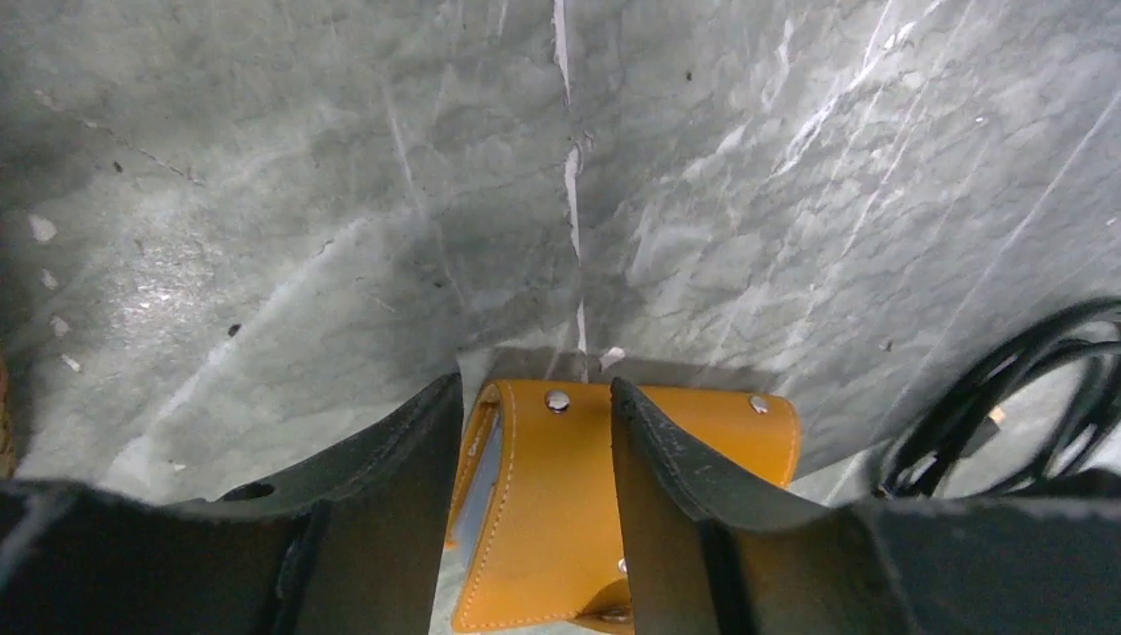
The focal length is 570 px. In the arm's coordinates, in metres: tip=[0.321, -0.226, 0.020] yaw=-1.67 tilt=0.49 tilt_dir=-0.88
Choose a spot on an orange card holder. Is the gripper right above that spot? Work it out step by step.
Orange card holder: at (534, 512)
Spot straight below the gripper: (535, 387)
Error right in the image ~ -0.006 m
Error up in the image ~ -0.029 m
Image right, in the arm's axes = (cos(yaw), sin(yaw)) = (cos(-1.67), sin(-1.67)) = (-0.099, -0.995)
Image up, in the arm's axes = (-sin(yaw), cos(yaw)) = (0.995, -0.099)
Move = error right * image right + error up * image up = -0.006 * (-0.099, -0.995) + (-0.029) * (0.995, -0.099) = (-0.028, 0.009) m
Goal = tip + move = (0.321, -0.226) + (-0.028, 0.009) = (0.293, -0.217) m
Distance to move = sqrt((-0.028)**2 + 0.009**2) = 0.029 m
Lined up (within 0.02 m)? 0.029 >= 0.02, so no
